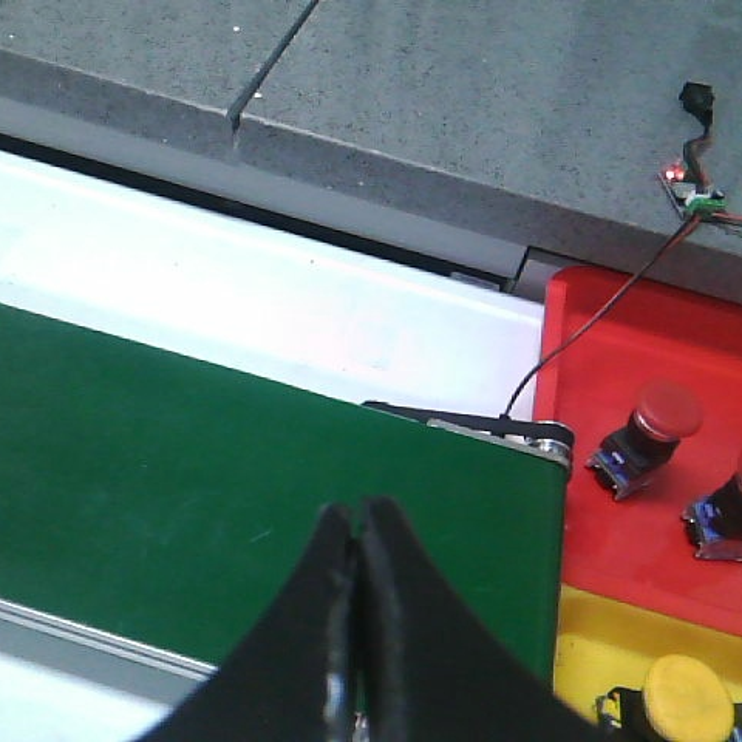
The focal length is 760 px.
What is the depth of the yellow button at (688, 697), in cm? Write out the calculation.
Actual size ≈ 3.6 cm
Opposite edges: (643, 697), (730, 697)
Size in pixels = 730 - 643 = 87 px
Depth = focal length × actual size / size in pixels = 760 × 3.6 / 87 = 31.4 cm
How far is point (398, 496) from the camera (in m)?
0.37
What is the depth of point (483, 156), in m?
0.52
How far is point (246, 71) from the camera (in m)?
0.55
